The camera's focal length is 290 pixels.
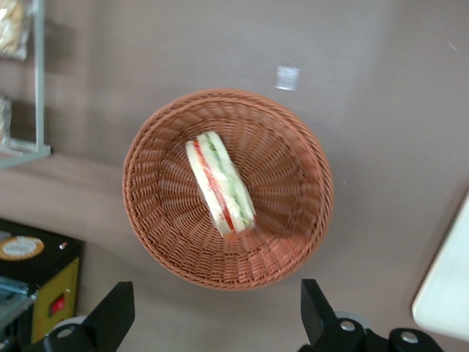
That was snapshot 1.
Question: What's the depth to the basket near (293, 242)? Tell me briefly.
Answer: 42.5 cm, roughly.

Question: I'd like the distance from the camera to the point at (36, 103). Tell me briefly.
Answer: Maybe 42.2 cm.

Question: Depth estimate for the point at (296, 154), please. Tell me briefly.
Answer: Maybe 40.6 cm.

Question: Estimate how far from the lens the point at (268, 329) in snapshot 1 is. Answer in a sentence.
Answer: Its depth is about 51.3 cm.

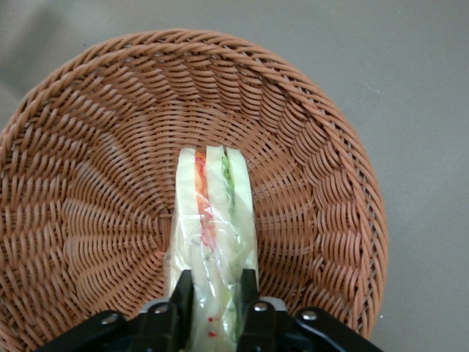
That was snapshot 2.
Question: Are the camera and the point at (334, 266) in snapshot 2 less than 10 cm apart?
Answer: No

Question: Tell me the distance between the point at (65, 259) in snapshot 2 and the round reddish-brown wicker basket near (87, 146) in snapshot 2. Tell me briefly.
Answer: ~10.2 cm

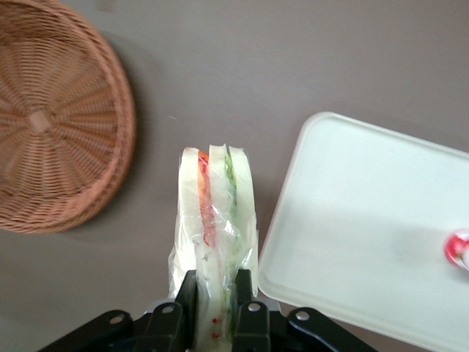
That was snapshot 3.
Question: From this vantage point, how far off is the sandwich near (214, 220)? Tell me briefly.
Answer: Roughly 15.0 cm from the viewpoint.

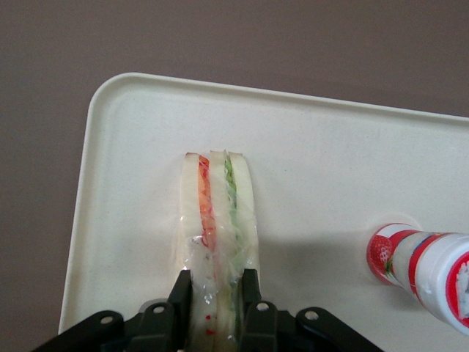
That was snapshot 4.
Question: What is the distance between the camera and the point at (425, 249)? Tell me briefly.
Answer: 17.1 cm.

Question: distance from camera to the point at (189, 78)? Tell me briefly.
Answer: About 23.1 cm from the camera.

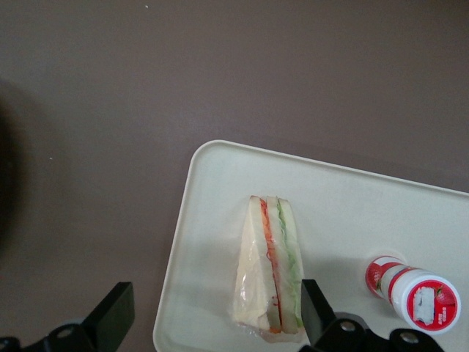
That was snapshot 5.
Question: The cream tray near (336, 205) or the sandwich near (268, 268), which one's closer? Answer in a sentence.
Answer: It looks like the sandwich is nearer.

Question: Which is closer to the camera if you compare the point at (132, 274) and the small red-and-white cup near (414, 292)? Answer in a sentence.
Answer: I'd say the small red-and-white cup near (414, 292).

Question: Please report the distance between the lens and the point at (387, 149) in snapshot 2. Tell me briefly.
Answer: Estimated at 23.3 cm.

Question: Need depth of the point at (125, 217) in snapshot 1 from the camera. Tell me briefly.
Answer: 48.1 cm.

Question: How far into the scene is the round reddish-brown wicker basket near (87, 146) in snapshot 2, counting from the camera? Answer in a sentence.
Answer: It's 24.9 cm away.

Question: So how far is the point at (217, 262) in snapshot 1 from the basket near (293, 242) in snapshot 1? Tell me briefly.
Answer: 12.6 cm or so.

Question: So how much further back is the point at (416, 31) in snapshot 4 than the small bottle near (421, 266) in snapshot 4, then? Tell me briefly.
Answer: Approximately 7.6 cm.

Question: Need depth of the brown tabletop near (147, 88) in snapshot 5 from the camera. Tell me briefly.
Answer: 34.8 cm from the camera.

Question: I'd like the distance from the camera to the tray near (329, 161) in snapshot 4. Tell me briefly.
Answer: Somewhere near 23.2 cm.

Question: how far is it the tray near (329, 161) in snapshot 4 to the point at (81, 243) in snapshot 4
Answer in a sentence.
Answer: The distance is about 20.6 cm.

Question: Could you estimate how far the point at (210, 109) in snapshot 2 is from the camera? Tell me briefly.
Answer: 23.7 cm or so.

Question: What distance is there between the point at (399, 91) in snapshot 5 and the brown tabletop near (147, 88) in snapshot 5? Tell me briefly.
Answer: Approximately 30.8 cm.

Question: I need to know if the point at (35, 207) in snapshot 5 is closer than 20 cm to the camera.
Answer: No

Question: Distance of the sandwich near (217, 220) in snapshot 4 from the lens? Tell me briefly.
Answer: Roughly 15.6 cm.

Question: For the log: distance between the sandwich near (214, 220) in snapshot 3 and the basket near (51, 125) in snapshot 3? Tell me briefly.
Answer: Looks like 35.3 cm.

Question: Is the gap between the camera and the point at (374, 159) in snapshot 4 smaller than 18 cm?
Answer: No

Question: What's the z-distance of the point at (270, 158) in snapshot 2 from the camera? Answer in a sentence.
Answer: I'd say 23.1 cm.

